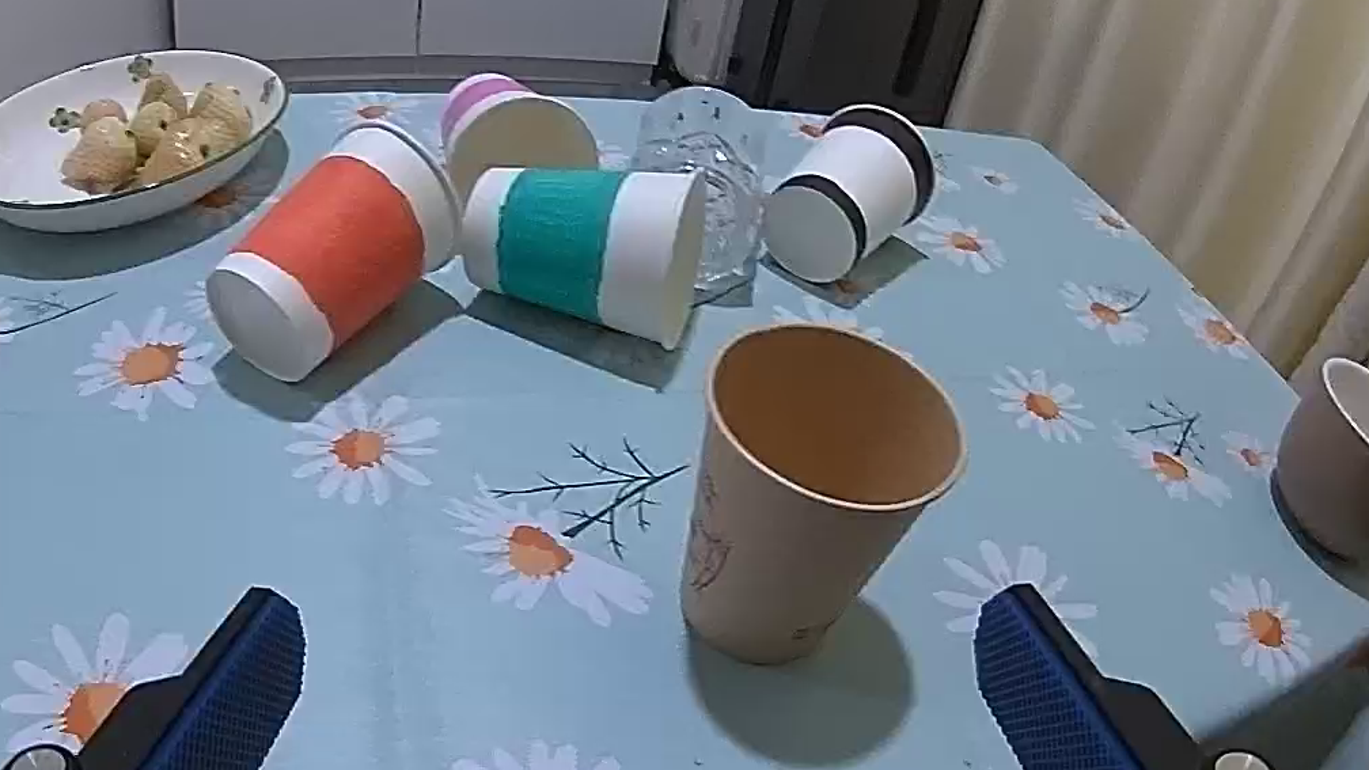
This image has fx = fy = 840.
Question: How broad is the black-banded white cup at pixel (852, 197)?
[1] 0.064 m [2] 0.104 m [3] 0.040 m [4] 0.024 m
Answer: 1

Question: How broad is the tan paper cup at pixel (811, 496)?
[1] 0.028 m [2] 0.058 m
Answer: 2

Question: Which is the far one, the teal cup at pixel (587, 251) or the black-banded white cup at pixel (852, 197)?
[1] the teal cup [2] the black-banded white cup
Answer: 2

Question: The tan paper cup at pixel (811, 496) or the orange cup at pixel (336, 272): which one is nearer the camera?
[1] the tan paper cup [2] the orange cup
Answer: 1

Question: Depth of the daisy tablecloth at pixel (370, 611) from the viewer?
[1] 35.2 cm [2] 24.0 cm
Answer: 2

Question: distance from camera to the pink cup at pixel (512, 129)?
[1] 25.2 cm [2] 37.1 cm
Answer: 2

